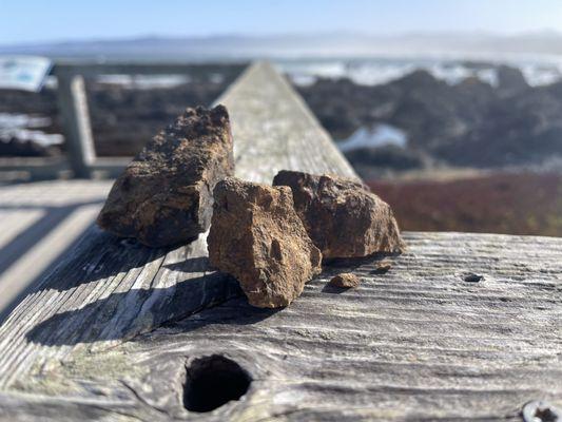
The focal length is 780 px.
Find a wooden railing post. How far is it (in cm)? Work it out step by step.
Position in the image: (76, 123)
Endpoints: (69, 74), (84, 177)
Size in the image = √((84 − 69)² + (177 − 74)²) = 104 px
True size ≈ 60.0 cm
Depth = focal length × true size ÷ size in the image = 780 × 60.0 ÷ 104 = 450.0 cm
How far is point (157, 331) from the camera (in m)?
1.762
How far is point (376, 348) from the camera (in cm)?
173.2
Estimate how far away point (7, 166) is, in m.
4.614
